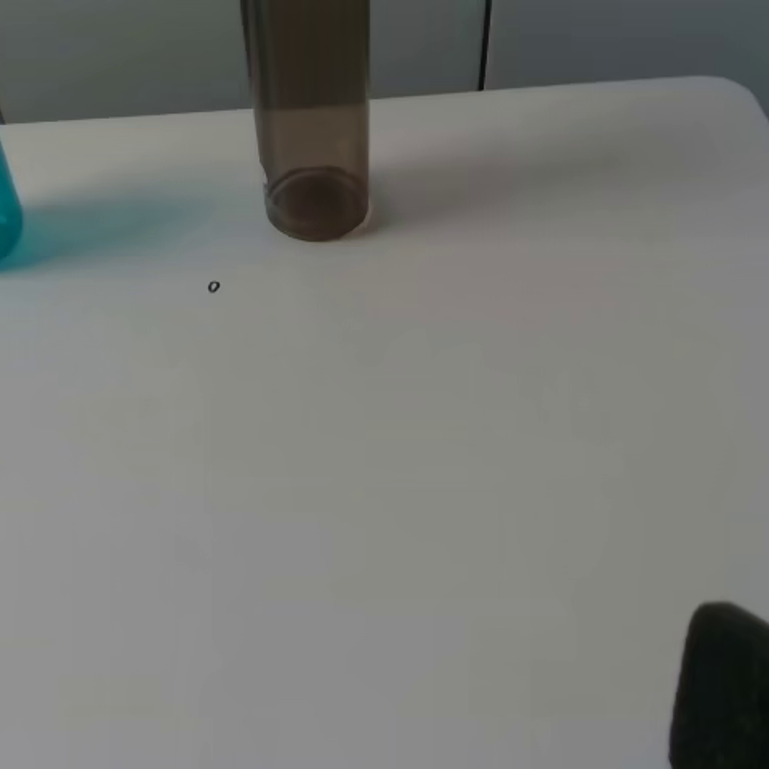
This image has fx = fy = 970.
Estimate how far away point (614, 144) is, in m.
0.60
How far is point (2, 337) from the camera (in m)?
0.53
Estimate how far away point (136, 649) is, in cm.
38.8
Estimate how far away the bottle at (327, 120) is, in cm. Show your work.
Physical size ≈ 5.7 cm
Edges: (257, 120), (367, 120)
Apparent size = 367 - 257 = 110 px
Distance from the camera = focal length · physical size / apparent size = 970 · 5.7 / 110 = 50.3 cm
